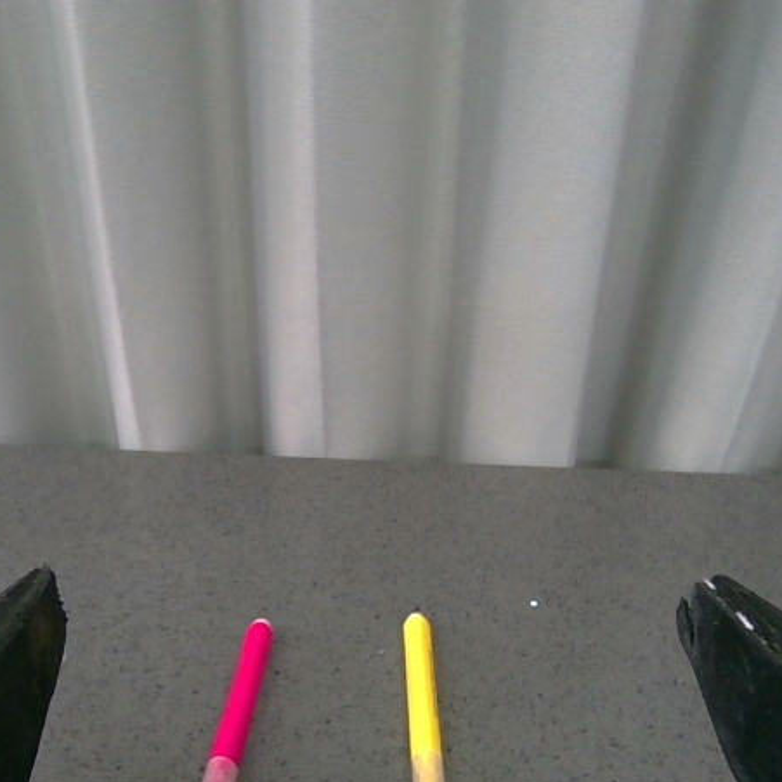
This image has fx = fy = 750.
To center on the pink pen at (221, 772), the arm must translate left.
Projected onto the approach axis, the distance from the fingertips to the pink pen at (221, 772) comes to 15 cm.
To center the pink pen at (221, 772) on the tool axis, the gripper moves 5 cm left and 25 cm down.
